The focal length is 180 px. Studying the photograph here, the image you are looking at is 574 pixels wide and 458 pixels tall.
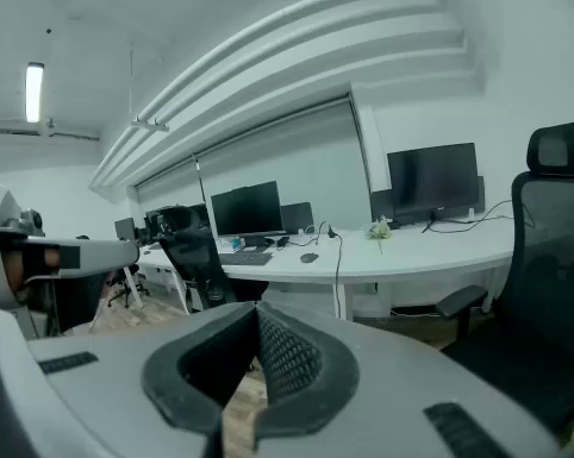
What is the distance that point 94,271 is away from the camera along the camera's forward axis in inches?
3.61

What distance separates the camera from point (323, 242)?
1119 millimetres

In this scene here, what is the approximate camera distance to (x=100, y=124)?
2.023 meters

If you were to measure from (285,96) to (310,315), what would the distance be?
1.535m

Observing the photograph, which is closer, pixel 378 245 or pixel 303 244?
pixel 378 245

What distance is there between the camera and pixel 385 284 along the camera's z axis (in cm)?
131.8

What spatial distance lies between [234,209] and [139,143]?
61.91 inches

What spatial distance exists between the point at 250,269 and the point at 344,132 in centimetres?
124.2

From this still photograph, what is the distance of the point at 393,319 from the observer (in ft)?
4.258

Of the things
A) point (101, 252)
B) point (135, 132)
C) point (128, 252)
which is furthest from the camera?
point (135, 132)

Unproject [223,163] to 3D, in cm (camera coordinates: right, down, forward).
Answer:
(-67.7, -70.9, 178.2)

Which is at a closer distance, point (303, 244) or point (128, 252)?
point (128, 252)

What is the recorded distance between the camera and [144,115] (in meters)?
1.096

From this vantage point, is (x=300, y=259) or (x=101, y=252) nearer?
(x=101, y=252)

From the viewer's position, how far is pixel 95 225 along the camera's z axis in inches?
89.05

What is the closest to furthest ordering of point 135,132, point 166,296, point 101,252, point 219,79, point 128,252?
point 101,252 < point 128,252 < point 219,79 < point 135,132 < point 166,296

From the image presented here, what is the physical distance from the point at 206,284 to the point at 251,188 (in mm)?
673

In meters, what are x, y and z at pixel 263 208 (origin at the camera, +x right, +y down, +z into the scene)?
(-0.143, -0.126, 1.105)

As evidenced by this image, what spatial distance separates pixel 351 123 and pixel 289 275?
1244mm

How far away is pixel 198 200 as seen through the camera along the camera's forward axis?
2.045m

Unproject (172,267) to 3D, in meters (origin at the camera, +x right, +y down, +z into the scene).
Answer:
(-0.836, 0.295, 1.153)

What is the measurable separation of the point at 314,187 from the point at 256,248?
0.724 meters

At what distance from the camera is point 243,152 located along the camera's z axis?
166.8 cm
